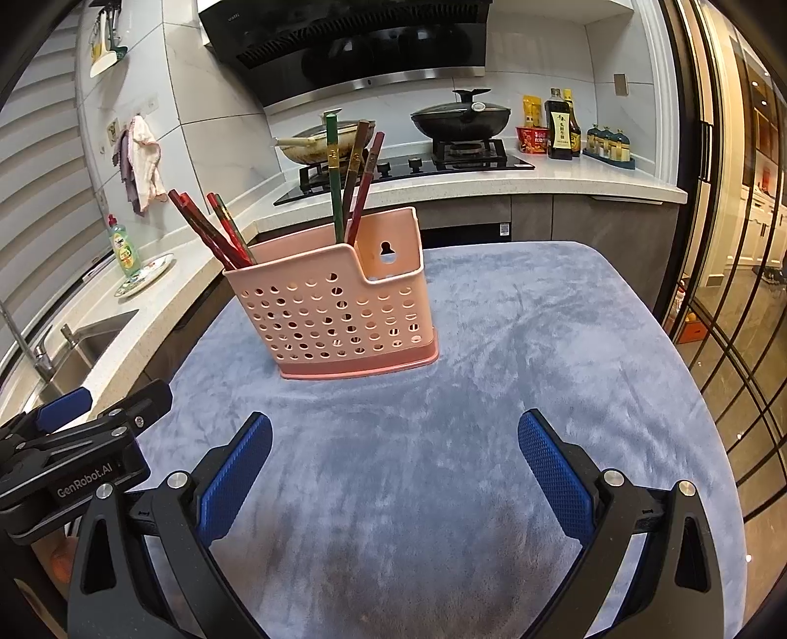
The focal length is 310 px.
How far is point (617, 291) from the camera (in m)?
0.339
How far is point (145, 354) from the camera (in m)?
0.367
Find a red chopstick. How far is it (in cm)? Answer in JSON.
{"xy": [367, 180], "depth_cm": 24.2}
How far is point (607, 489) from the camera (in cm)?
6.0
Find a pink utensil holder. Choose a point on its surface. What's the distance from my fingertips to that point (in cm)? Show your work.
Where the fingertips would meet: at (398, 414), depth ~ 12.9 cm
Pink utensil holder: at (334, 311), depth ~ 26.9 cm
Ahead = object depth - fingertip depth = 26.9 - 12.9 = 14.0 cm
Right of the fingertips ~ -5.6 cm
Down from the fingertips ~ -5.3 cm
Distance = sqrt(ahead**2 + right**2 + down**2) = sqrt(14.0**2 + (-5.6)**2 + (-5.3)**2) = 16.0 cm
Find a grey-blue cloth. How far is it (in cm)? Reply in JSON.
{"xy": [394, 511], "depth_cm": 20.1}
